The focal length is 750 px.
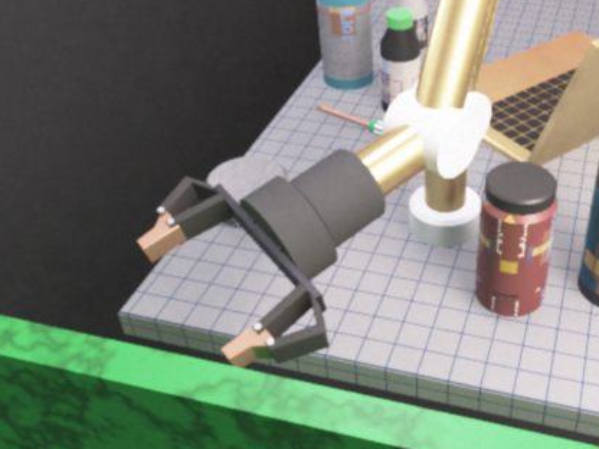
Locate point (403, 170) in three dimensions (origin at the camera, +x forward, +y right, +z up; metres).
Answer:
(0.570, 0.080, 0.042)

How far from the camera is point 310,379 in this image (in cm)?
145.3

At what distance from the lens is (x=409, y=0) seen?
0.99 meters

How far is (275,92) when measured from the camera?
1773mm

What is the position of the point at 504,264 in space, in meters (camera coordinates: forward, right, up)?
(0.607, 0.170, -0.033)

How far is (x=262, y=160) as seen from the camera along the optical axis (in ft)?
2.67

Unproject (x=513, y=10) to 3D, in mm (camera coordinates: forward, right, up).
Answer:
(1142, 336, 339)

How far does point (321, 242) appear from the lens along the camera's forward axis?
53.5cm

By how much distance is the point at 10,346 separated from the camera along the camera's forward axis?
14.42 inches

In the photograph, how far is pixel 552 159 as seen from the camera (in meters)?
0.82

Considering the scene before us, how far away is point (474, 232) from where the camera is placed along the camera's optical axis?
0.73 m

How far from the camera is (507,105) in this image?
35.45 inches
